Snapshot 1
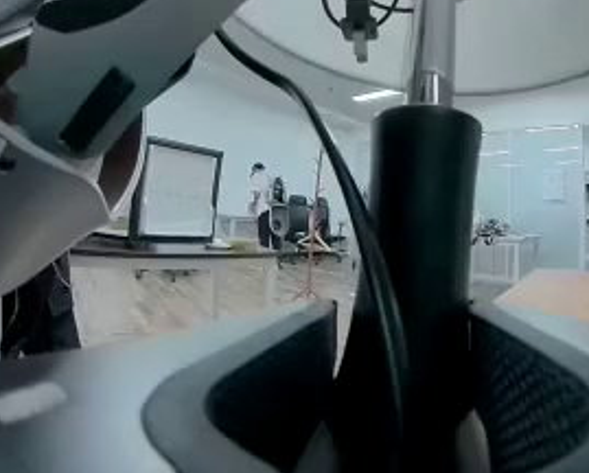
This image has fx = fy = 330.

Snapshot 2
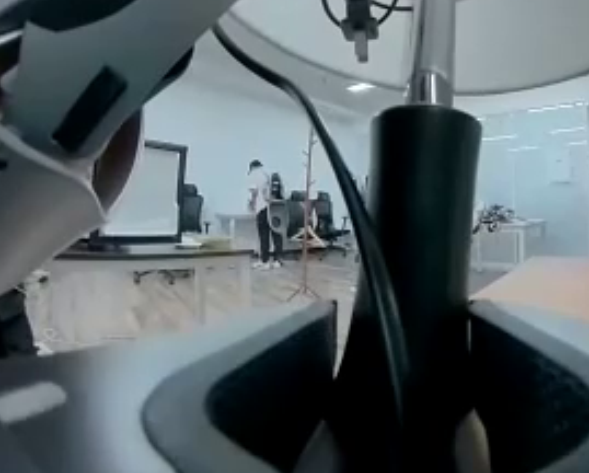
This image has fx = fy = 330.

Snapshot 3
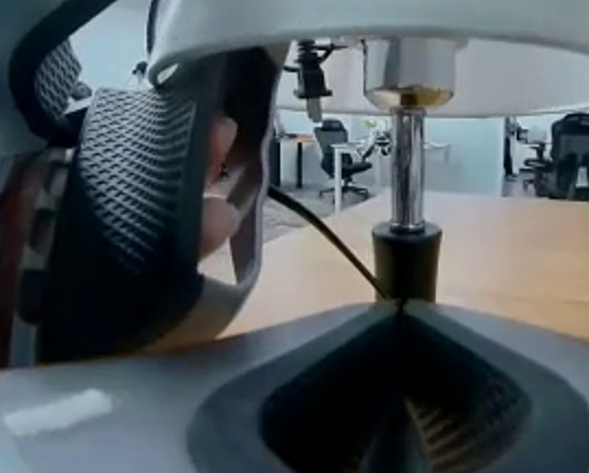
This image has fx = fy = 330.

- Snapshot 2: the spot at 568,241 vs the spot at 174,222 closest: The spot at 174,222.
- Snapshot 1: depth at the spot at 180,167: 5.5 feet.
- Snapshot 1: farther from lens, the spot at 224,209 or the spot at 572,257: The spot at 224,209.
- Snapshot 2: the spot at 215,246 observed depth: 6.0 feet.
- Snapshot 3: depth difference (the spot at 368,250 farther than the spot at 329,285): 0.3 feet.
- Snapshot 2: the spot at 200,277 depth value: 8.1 feet.
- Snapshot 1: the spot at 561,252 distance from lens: 12.5 feet.
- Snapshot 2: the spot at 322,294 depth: 12.3 feet.
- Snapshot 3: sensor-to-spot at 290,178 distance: 17.3 feet.
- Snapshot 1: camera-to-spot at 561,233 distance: 12.4 feet.
